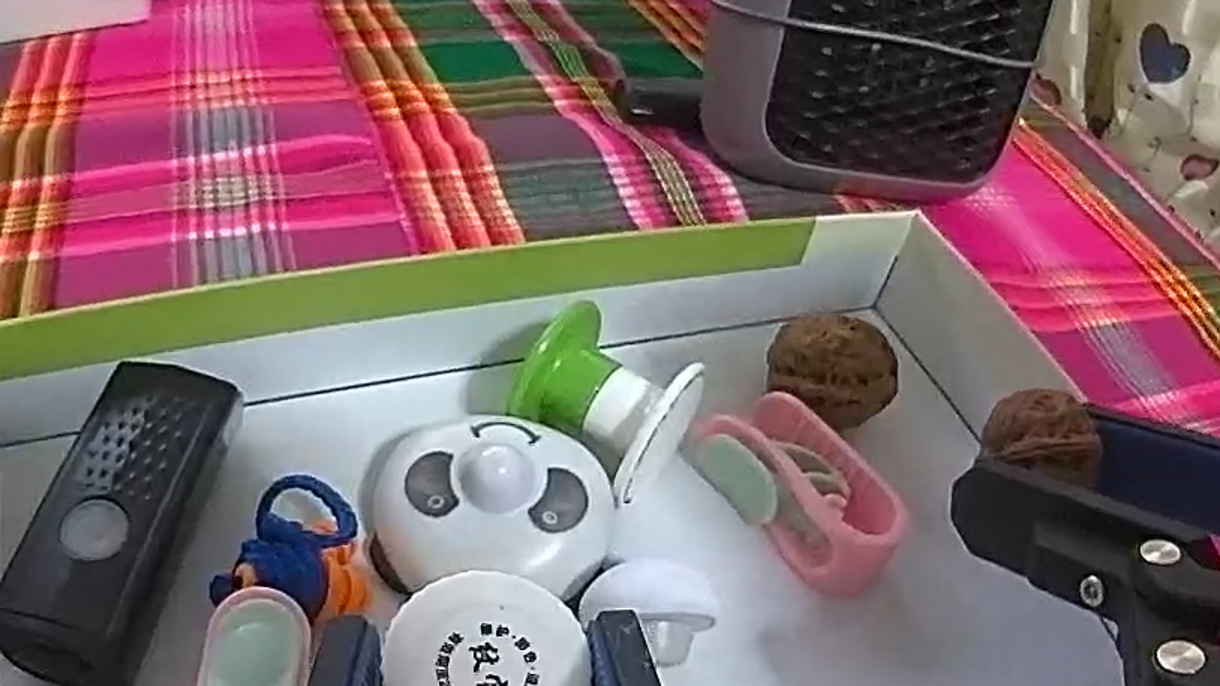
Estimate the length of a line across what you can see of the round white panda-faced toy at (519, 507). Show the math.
Actual span ≈ 4.6 cm
Opposite edges: (368, 502), (613, 511)
Span in pixels = √((613 − 368)² + (511 − 502)²) = 245 px
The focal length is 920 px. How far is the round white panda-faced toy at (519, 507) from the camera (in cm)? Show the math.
Depth = focal length × actual span / span in pixels = 920 × 4.6 / 245 = 17.3 cm
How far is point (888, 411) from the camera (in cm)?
22.3
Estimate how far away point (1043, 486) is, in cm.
13.8
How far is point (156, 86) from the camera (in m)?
0.302
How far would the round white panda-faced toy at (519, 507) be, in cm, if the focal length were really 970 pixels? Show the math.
Depth = focal length × actual span / span in pixels = 970 × 4.6 / 245 = 18.2 cm
